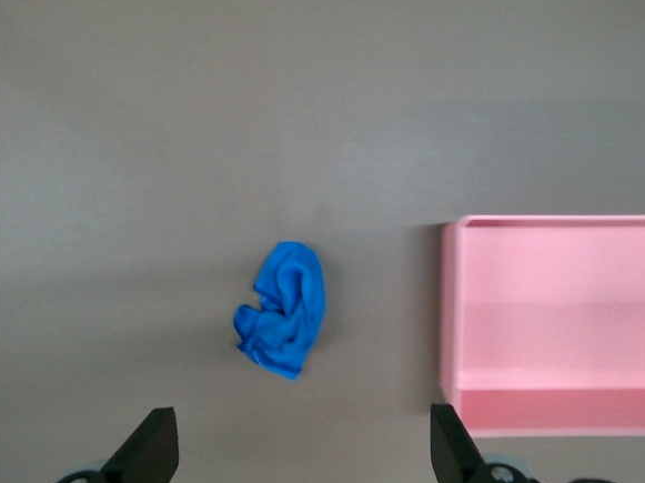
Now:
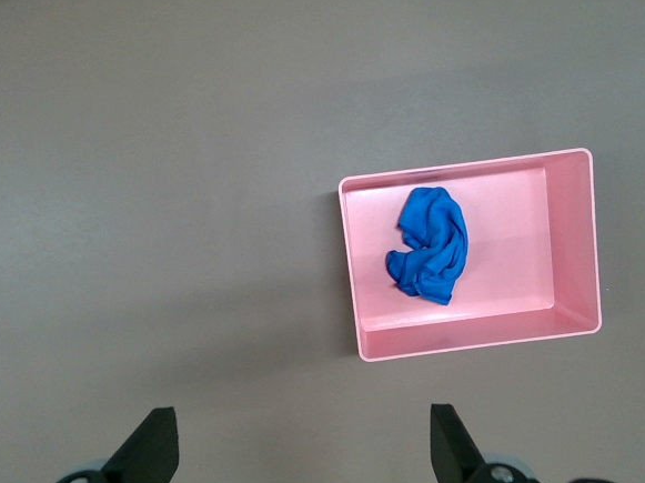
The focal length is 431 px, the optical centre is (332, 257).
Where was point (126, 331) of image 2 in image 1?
[168, 356]
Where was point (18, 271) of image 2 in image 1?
[53, 271]
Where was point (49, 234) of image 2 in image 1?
[94, 234]
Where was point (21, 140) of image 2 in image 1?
[78, 121]
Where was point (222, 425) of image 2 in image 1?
[264, 478]
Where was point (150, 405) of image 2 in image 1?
[184, 445]
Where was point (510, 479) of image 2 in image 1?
on the gripper
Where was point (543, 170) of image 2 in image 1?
out of view
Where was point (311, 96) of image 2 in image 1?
[422, 111]
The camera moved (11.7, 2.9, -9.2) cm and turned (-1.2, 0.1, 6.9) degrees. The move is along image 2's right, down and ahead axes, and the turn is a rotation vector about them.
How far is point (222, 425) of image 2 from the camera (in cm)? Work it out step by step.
Same point in image 1: (264, 478)
Lens distortion: small
Corrected for the turn = (264, 478) rotated by (1.2, -0.1, -6.9) degrees = (290, 473)
Shift in x = 290 - 222 = 68 px
Pixels from centre = 290 - 332 = -42 px
Depth = (focal length * move right - pixels from centre * move ahead) / shift = (431 * 11.7 - (-42) * (-9.2)) / 68 = (5042.7 - 386.4) / 68 = 4656.3 / 68 = 68.5 cm
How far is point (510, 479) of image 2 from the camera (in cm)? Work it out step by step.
Same point in image 1: it moves with the camera, so can't triangulate
Estimated depth ~ 10.2 cm
